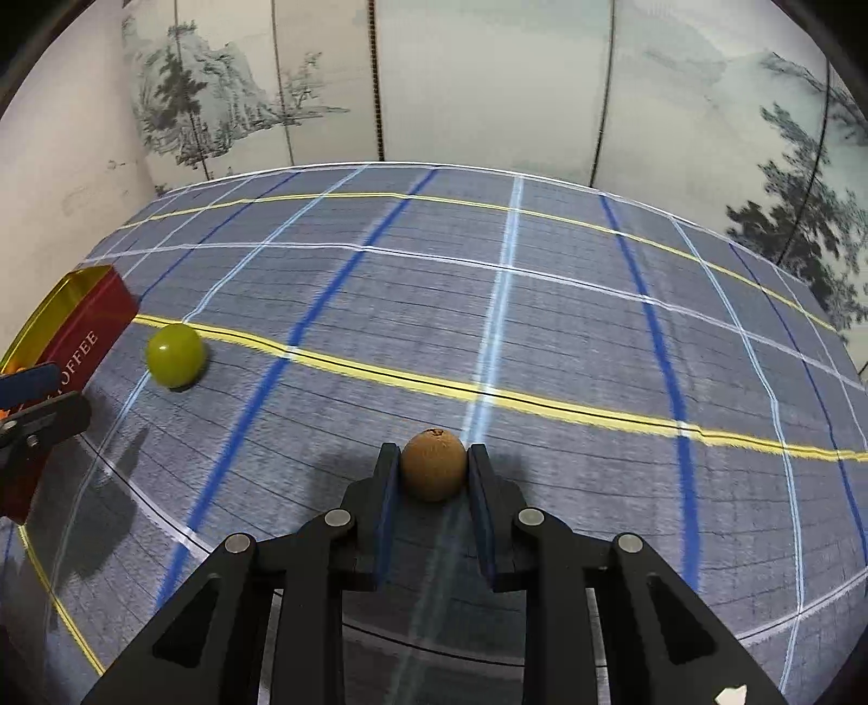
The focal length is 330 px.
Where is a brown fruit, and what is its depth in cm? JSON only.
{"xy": [435, 456], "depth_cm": 10.7}
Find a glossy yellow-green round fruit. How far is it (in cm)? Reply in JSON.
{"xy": [176, 353], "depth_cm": 13.7}
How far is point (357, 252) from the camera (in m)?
0.232
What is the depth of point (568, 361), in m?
0.162
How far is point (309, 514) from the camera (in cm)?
11.5
